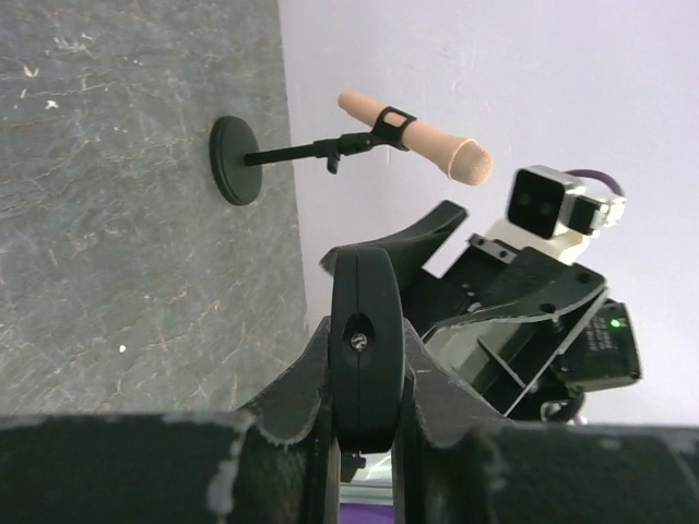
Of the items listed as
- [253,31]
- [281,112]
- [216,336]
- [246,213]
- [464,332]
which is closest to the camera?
[464,332]

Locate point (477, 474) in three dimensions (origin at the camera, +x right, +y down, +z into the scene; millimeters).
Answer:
(11, 18, 39)

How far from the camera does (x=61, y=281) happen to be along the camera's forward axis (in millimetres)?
362

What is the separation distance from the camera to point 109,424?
35 millimetres

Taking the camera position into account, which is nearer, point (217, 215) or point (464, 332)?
point (464, 332)

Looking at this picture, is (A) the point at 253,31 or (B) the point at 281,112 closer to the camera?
(A) the point at 253,31

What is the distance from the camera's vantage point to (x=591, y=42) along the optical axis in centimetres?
74.4

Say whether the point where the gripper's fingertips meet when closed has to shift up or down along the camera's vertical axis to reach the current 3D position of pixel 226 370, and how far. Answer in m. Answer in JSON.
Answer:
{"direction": "down", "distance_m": 0.114}

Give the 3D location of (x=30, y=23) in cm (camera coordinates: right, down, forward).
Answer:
(-23.0, -17.2, 34.8)

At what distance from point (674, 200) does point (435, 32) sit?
49.1cm

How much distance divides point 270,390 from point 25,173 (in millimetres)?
337

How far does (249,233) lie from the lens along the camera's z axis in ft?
2.188

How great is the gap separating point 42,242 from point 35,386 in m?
0.102

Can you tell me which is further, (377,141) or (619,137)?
(619,137)

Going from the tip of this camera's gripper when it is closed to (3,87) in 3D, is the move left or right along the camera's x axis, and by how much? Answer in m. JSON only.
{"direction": "left", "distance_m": 0.238}

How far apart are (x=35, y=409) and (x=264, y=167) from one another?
47.1 centimetres

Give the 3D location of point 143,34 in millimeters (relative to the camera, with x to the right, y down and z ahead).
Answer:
(-201, -223, 467)

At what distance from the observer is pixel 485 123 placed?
799 millimetres

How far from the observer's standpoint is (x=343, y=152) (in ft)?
1.911

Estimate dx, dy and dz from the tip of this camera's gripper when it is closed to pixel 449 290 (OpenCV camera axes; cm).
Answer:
(6.1, -0.1, 16.0)

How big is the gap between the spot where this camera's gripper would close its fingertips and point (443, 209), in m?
0.202

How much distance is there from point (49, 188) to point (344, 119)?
0.575 m

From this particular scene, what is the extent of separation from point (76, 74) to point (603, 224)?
41.7 centimetres

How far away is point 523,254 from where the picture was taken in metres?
0.301

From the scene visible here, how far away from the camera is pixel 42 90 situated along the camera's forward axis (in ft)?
1.163

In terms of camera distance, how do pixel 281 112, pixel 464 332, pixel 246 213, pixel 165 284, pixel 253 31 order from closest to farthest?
pixel 464 332 → pixel 165 284 → pixel 246 213 → pixel 253 31 → pixel 281 112

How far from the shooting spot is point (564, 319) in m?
0.258
